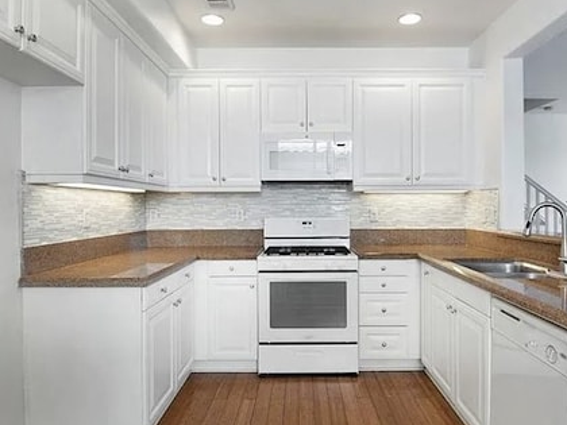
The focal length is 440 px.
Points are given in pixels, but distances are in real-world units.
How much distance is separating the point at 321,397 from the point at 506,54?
2656 mm

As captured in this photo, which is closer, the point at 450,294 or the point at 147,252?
the point at 450,294

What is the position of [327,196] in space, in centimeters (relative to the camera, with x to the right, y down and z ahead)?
(39, -14, 381)

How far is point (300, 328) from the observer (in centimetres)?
318

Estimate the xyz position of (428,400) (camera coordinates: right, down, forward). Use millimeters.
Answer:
(929, 1195, 2780)

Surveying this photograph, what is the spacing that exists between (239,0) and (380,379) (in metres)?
2.74

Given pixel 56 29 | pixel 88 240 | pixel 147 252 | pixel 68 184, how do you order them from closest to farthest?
pixel 56 29 → pixel 68 184 → pixel 88 240 → pixel 147 252

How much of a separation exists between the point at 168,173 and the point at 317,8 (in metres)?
1.68

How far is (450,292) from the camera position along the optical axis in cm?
256

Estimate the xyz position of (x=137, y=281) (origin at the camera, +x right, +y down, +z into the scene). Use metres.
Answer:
(-0.71, 0.34, 2.23)

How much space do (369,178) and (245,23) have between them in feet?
4.89

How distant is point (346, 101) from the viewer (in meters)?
3.49

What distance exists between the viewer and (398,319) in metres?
3.22

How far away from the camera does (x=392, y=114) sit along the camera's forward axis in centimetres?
348

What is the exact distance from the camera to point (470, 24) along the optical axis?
316 centimetres

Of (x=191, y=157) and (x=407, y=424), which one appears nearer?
(x=407, y=424)

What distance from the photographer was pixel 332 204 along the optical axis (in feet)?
12.5

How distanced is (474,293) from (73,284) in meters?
1.98

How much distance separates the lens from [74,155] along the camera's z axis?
7.25ft

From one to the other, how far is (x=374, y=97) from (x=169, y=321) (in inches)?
88.7

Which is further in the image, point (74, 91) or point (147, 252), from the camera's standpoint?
point (147, 252)

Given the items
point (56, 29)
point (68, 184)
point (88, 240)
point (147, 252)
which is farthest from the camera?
point (147, 252)

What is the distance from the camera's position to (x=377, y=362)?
327 centimetres
